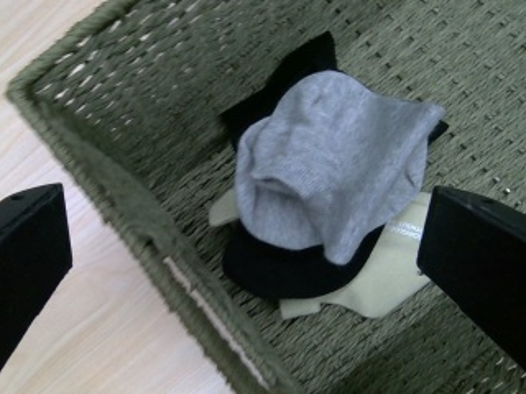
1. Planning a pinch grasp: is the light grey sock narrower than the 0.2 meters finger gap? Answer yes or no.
yes
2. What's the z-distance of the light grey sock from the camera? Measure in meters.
Looks like 0.175 meters.
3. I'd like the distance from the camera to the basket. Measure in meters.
Somewhere near 0.196 meters.
